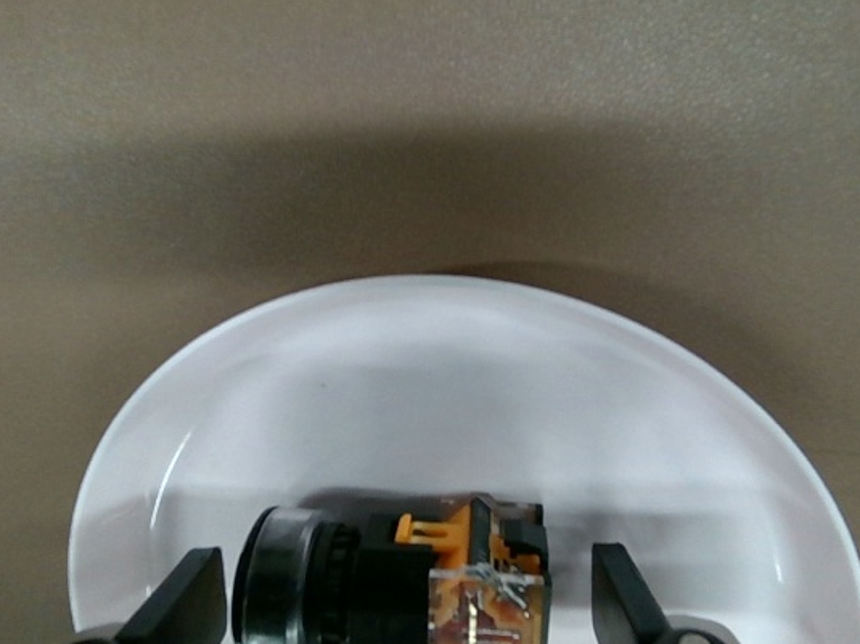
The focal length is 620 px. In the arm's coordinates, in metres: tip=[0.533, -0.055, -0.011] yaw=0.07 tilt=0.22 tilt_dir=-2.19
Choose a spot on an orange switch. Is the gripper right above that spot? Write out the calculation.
Orange switch: pixel (415, 607)
Where the gripper would land: (407, 556)
Offset right in the image ≈ 0.008 m
Offset up in the image ≈ 0.011 m (as if seen from straight overhead; perspective puts the point's pixel below the landing spot)
Image right, in the arm's axes = (cos(yaw), sin(yaw)) = (cos(0.07), sin(0.07)) = (0.998, 0.070)
Image up, in the arm's axes = (-sin(yaw), cos(yaw)) = (-0.070, 0.998)
Move = offset right · image right + offset up · image up = 0.008 · (0.998, 0.070) + 0.011 · (-0.070, 0.998) = (0.007, 0.012) m
Goal = tip + move = (0.533, -0.055) + (0.007, 0.012) = (0.540, -0.043) m
Distance to move = √(0.007² + 0.012²) = 0.014 m
Lined up (within 0.02 m)? 0.014 < 0.02, so yes
